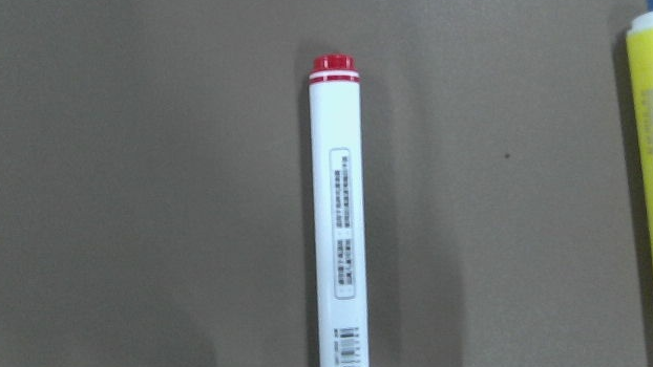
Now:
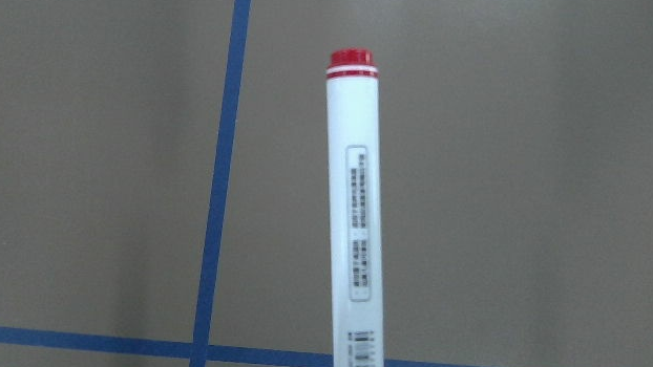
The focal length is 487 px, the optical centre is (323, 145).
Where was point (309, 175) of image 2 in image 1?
out of view
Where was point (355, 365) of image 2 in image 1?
moved
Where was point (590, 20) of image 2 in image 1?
out of view
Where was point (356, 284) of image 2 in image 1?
moved
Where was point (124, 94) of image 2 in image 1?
out of view
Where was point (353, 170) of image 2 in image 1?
moved
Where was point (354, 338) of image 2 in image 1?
moved
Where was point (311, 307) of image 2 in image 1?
out of view
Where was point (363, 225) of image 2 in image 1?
moved
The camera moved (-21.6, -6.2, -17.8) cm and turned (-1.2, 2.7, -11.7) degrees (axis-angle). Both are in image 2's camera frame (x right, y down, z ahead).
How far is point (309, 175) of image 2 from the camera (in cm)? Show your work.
Match in image 1: out of view, so can't triangulate
Estimated depth: about 31.8 cm
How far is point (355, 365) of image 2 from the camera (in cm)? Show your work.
Match in image 1: it moved, so can't triangulate
Estimated depth: about 13.2 cm
